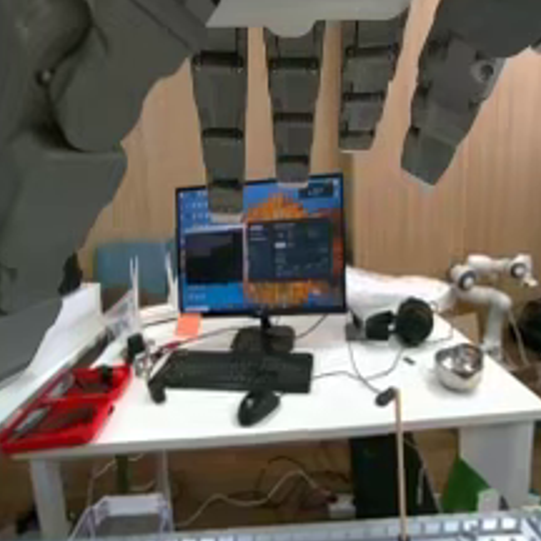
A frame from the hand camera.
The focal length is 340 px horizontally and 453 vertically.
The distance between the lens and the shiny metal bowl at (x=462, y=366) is 0.823 metres.
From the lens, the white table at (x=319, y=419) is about 0.772 metres away.
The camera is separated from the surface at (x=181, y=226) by 1.143 metres.
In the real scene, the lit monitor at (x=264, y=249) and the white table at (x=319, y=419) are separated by 0.464 metres, point to point.
